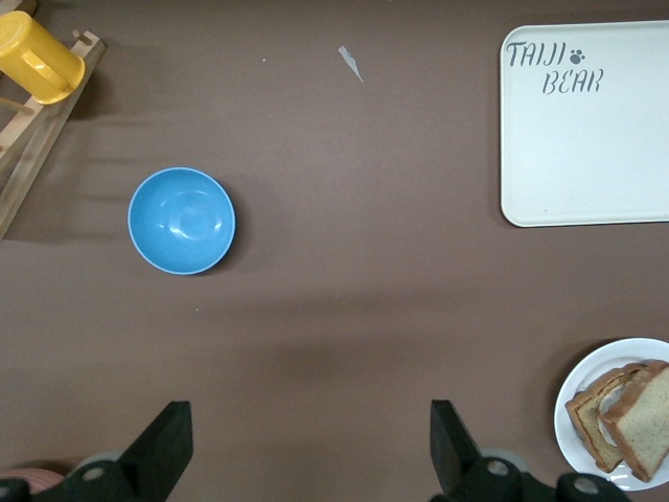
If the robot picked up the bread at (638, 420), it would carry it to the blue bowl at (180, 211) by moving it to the left in the frame.
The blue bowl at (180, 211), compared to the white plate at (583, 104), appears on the left side in the image.
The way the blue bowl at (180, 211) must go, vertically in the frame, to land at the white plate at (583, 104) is up.
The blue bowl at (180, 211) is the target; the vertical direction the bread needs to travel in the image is up.
